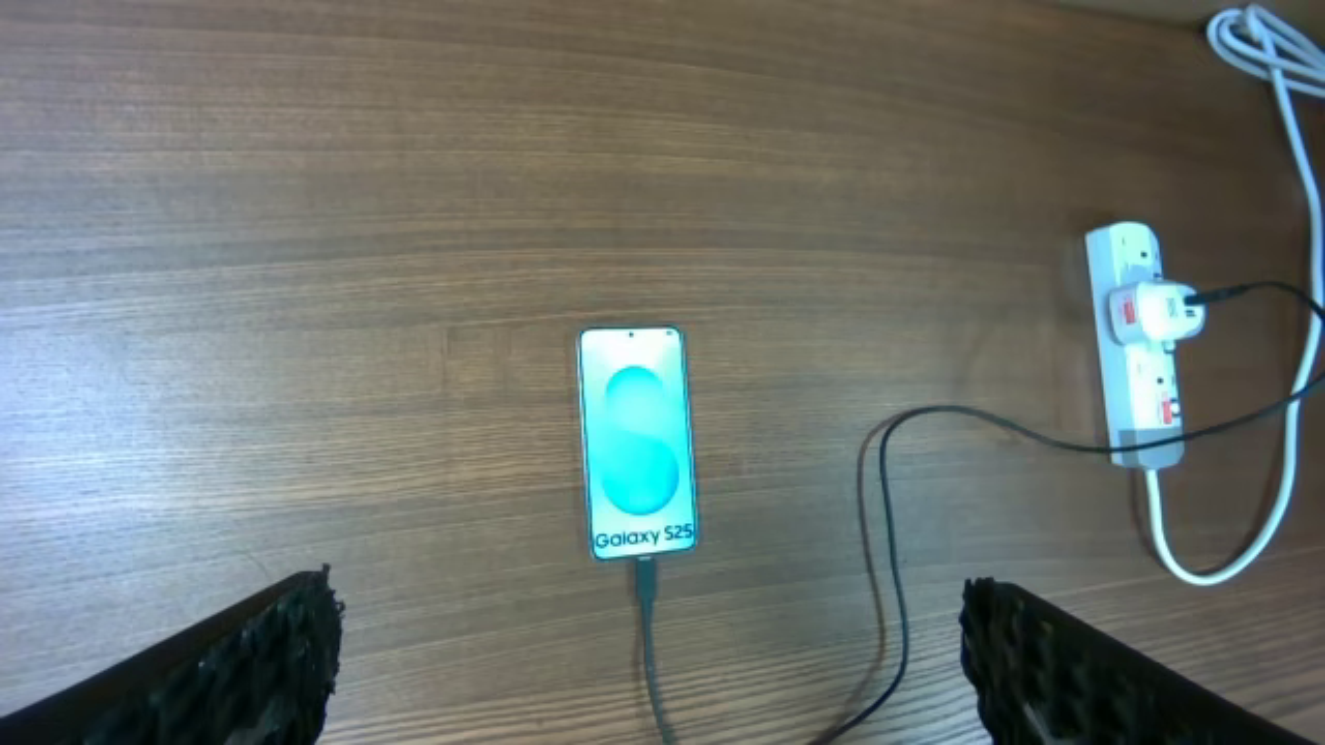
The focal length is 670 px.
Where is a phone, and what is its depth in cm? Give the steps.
Pixel: (642, 497)
Endpoints: (630, 329), (645, 554)
Apparent size = sqrt((645 - 630)^2 + (554 - 329)^2) = 225 px
Physical size: about 14.4 cm
Distance from the camera = focal length * physical size / apparent size = 670 * 14.4 / 225 = 42.9 cm
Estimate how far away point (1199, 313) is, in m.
0.527
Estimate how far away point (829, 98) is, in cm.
51.6
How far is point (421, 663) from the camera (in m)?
0.385
